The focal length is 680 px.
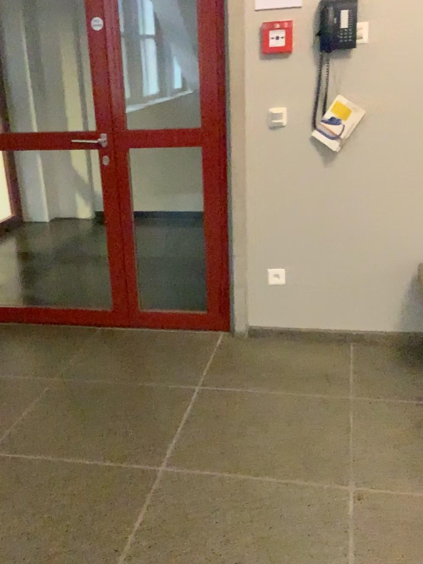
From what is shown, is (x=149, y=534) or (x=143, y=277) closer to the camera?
(x=149, y=534)

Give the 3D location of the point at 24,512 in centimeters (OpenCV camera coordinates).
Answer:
(-65, 80, 229)

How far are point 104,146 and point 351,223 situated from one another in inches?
52.2

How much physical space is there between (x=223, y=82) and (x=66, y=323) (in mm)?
1626

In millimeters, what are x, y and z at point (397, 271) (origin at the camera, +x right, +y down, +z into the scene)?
(921, -49, 3475)

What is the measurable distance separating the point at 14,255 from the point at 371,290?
2608 mm

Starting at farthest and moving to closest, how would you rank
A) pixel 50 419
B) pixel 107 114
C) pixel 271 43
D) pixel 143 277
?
1. pixel 143 277
2. pixel 107 114
3. pixel 271 43
4. pixel 50 419

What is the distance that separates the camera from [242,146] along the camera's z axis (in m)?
3.45

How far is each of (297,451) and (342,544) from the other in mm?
552

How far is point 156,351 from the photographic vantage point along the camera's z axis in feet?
11.8

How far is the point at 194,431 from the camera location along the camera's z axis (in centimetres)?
278

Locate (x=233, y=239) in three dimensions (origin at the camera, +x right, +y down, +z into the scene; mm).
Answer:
(112, -222, 3632)

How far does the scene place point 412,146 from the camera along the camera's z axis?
10.7 ft

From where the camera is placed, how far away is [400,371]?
129 inches

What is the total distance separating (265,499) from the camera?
7.70 feet

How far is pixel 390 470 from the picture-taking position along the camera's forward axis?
8.18ft

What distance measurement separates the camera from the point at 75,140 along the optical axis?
3701 mm

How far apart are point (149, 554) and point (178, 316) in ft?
6.30

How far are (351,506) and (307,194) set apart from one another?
1.65 meters

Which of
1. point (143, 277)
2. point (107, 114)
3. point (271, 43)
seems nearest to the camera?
point (271, 43)

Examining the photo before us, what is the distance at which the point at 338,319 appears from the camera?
3.63m

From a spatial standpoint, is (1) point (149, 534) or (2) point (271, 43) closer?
(1) point (149, 534)

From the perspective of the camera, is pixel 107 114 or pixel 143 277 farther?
pixel 143 277
